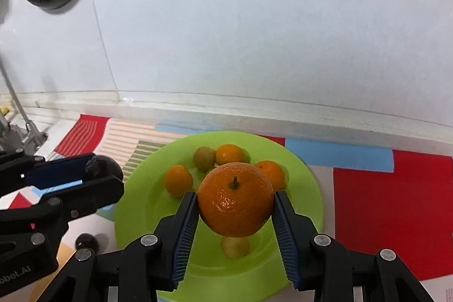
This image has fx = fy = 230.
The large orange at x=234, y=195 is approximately 37 mm in width.
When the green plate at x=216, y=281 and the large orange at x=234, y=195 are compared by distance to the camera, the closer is the large orange.
